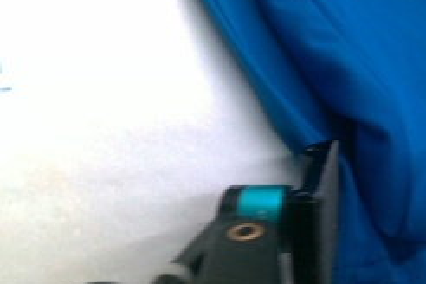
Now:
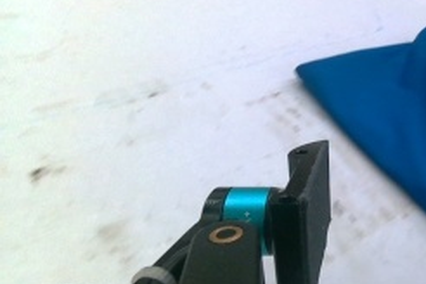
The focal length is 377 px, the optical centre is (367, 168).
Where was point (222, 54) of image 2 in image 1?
out of view
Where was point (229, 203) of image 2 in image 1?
on the gripper
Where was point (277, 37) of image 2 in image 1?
out of view
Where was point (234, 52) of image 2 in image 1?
out of view
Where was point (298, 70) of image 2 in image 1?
out of view
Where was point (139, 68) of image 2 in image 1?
out of view
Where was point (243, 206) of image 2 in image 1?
on the gripper
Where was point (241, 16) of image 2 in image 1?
out of view
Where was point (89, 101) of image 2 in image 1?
out of view
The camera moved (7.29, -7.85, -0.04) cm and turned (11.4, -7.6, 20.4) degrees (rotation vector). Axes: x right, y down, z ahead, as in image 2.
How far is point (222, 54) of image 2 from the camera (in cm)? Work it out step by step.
Match in image 1: out of view, so can't triangulate
Estimated depth ≈ 27.9 cm
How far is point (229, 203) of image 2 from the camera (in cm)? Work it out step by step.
Match in image 1: it moves with the camera, so can't triangulate
Estimated depth ≈ 8.4 cm
